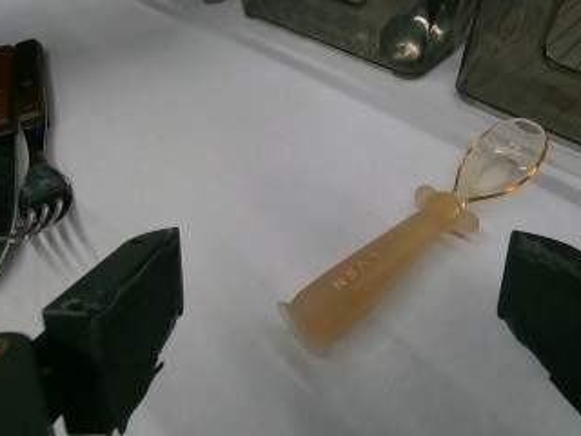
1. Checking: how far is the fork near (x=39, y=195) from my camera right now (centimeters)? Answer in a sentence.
The range from the camera to the fork near (x=39, y=195) is 18.6 cm.
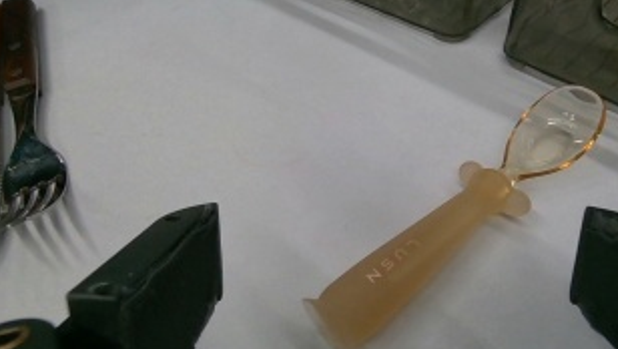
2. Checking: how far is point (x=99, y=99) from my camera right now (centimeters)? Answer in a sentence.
The range from the camera to point (x=99, y=99) is 22.2 cm.
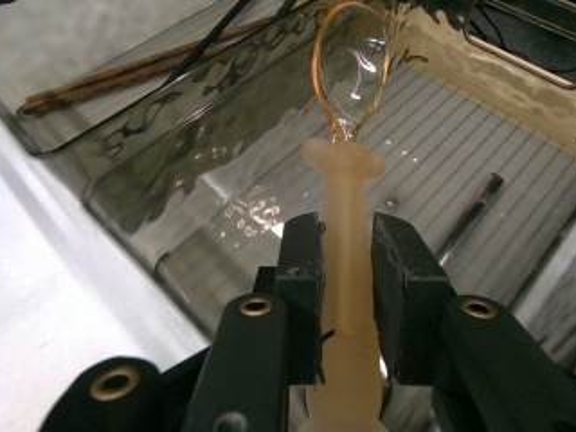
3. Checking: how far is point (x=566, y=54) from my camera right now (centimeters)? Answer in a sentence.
The range from the camera to point (x=566, y=54) is 22.9 cm.
